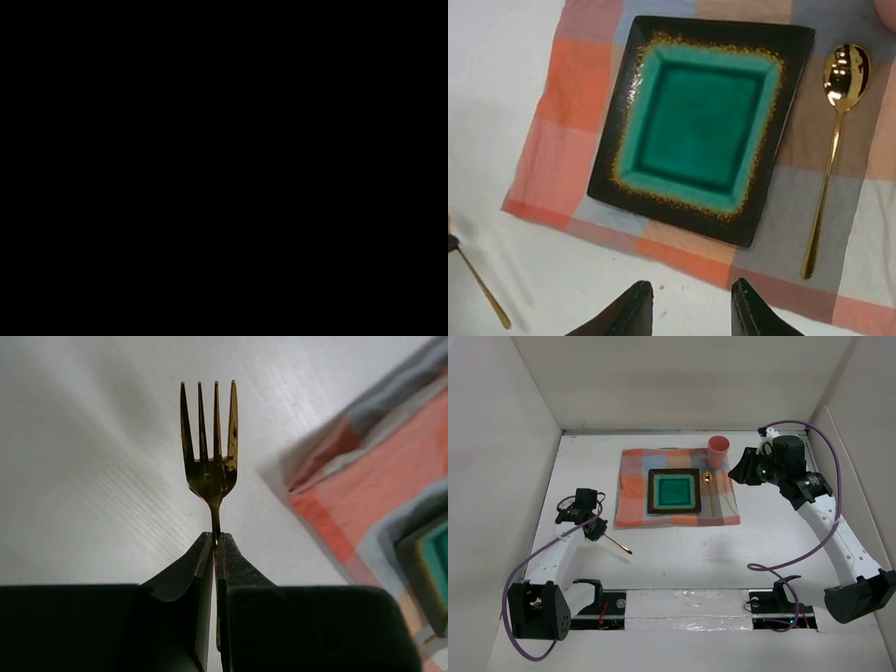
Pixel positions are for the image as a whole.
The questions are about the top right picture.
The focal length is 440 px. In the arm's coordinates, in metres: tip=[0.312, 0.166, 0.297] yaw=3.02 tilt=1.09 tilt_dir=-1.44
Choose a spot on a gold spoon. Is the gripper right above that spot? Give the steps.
Gold spoon: pixel (830, 170)
Where the gripper would land: (834, 294)
Gap right in the picture ≈ 0.003 m
Gap up in the picture ≈ 0.109 m
Picture right, in the arm's axes = (cos(yaw), sin(yaw)) = (cos(3.02), sin(3.02)) = (-0.993, 0.121)
Picture up, in the arm's axes = (-sin(yaw), cos(yaw)) = (-0.121, -0.993)
Move = gap right · picture right + gap up · picture up = 0.003 · (-0.993, 0.121) + 0.109 · (-0.121, -0.993) = (-0.016, -0.108) m
Goal = tip + move = (0.312, 0.166) + (-0.016, -0.108) = (0.296, 0.058) m
Distance to move = √((-0.016)² + (-0.108)²) = 0.109 m
Lined up (within 0.02 m)? 0.109 ≥ 0.02, so no
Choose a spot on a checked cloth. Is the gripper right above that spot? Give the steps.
Checked cloth: pixel (884, 215)
Where the gripper would land: (834, 294)
Gap right in the picture ≈ 0.045 m
Gap up in the picture ≈ 0.064 m
Picture right, in the arm's axes = (cos(yaw), sin(yaw)) = (cos(3.02), sin(3.02)) = (-0.993, 0.121)
Picture up, in the arm's axes = (-sin(yaw), cos(yaw)) = (-0.121, -0.993)
Move = gap right · picture right + gap up · picture up = 0.045 · (-0.993, 0.121) + 0.064 · (-0.121, -0.993) = (-0.052, -0.058) m
Goal = tip + move = (0.312, 0.166) + (-0.052, -0.058) = (0.260, 0.108) m
Distance to move = √((-0.052)² + (-0.058)²) = 0.078 m
Lined up (within 0.02 m)? 0.078 ≥ 0.02, so no
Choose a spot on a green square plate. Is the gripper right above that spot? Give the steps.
Green square plate: pixel (699, 128)
Where the gripper would land: (834, 294)
Gap right in the picture ≈ -0.123 m
Gap up in the picture ≈ 0.169 m
Picture right, in the arm's axes = (cos(yaw), sin(yaw)) = (cos(3.02), sin(3.02)) = (-0.993, 0.121)
Picture up, in the arm's axes = (-sin(yaw), cos(yaw)) = (-0.121, -0.993)
Move = gap right · picture right + gap up · picture up = -0.123 · (-0.993, 0.121) + 0.169 · (-0.121, -0.993) = (0.102, -0.183) m
Goal = tip + move = (0.312, 0.166) + (0.102, -0.183) = (0.414, -0.017) m
Distance to move = √(0.102² + (-0.183)²) = 0.210 m
Lined up (within 0.02 m)? 0.210 ≥ 0.02, so no
